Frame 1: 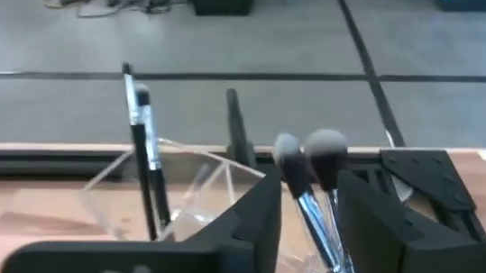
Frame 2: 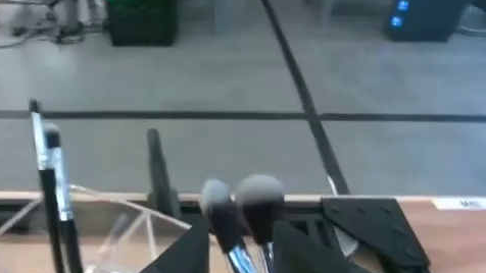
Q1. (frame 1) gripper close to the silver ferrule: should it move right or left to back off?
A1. right

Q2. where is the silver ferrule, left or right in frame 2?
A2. left

